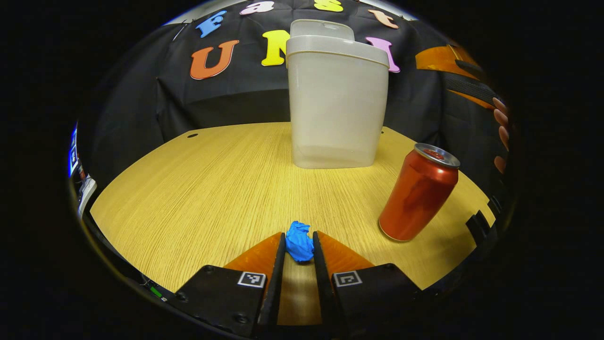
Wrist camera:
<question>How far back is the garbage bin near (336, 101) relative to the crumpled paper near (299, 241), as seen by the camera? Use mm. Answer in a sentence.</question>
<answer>In this image, the garbage bin near (336, 101) is behind the crumpled paper near (299, 241) by roughly 85 mm.</answer>
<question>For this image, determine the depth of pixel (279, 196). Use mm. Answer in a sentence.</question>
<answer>Along the camera's viewing axis, pixel (279, 196) is 216 mm out.</answer>
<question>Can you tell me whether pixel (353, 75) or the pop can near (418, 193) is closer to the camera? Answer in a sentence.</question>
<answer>Looking at pixel (353, 75) and the pop can near (418, 193), the camera sits closer to the pop can near (418, 193).</answer>
